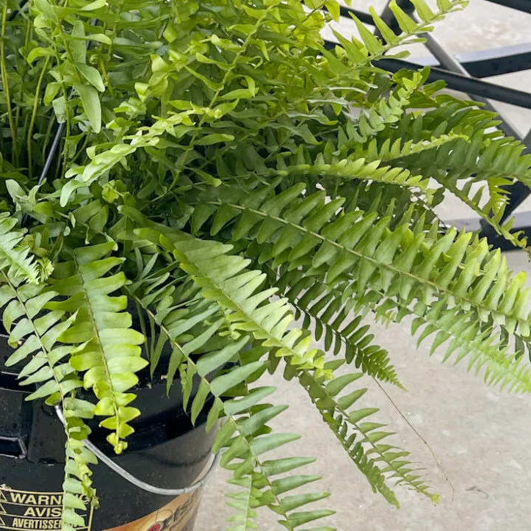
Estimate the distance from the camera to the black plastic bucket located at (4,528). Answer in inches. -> 44.1
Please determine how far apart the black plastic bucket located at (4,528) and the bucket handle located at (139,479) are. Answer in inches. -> 4.9
